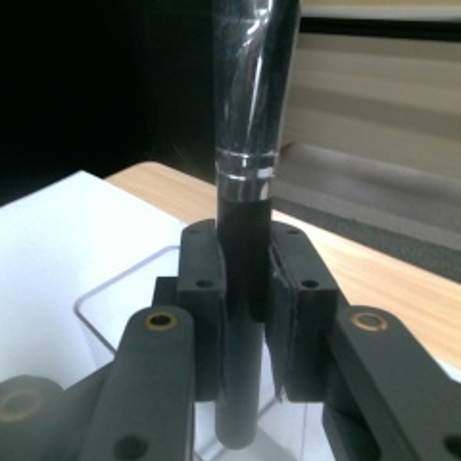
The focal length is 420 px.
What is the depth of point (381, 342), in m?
0.062
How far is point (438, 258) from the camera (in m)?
1.325
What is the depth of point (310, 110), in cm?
144.1
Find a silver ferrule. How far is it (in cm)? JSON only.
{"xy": [241, 125], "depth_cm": 6.9}
